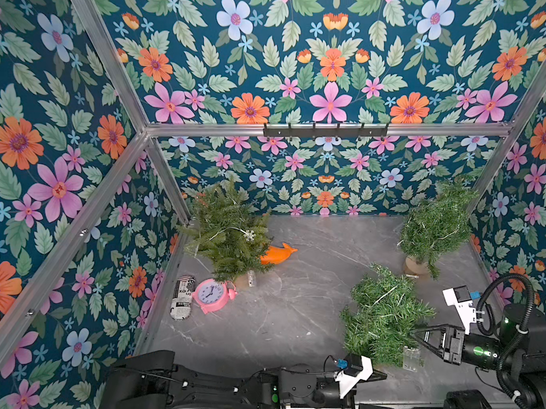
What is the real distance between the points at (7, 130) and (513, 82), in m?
1.230
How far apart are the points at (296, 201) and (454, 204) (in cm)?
62.6
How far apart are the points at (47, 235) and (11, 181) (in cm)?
12.8
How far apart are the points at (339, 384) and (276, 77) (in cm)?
81.4
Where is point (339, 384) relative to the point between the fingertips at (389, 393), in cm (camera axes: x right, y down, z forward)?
-10.5, -2.9, -2.0
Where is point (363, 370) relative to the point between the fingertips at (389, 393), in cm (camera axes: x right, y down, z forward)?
-6.6, -7.8, -7.0
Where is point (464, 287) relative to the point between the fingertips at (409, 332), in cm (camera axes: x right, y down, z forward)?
9.3, -9.8, -3.7
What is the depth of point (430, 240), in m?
0.827
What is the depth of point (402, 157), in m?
1.057
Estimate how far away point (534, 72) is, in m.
0.833
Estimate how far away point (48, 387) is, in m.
0.631
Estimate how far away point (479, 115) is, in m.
0.930
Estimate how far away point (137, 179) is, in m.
0.953
